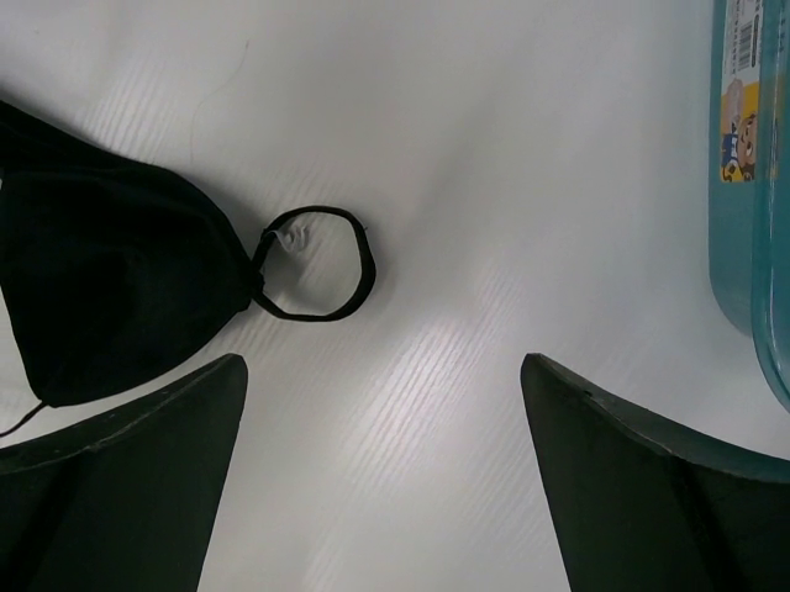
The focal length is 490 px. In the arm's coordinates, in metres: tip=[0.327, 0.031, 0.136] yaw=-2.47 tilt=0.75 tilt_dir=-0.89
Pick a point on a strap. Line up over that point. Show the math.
Strap: at (363, 290)
Spot straight below the gripper: (386, 308)
Gap right in the image ≈ -0.012 m
Gap up in the image ≈ 0.011 m
Image right, in the arm's axes = (cos(yaw), sin(yaw)) = (cos(-2.47), sin(-2.47)) = (-0.783, -0.622)
Image up, in the arm's axes = (-sin(yaw), cos(yaw)) = (0.622, -0.783)
Move = gap right × image right + gap up × image up = -0.012 × (-0.783, -0.622) + 0.011 × (0.622, -0.783) = (0.016, -0.001) m
New position = tip + move = (0.327, 0.031) + (0.016, -0.001) = (0.343, 0.030) m
Length of the move = √(0.016² + (-0.001)²) = 0.016 m
Lined up before the move (within 0.02 m)? 0.016 < 0.02, so yes
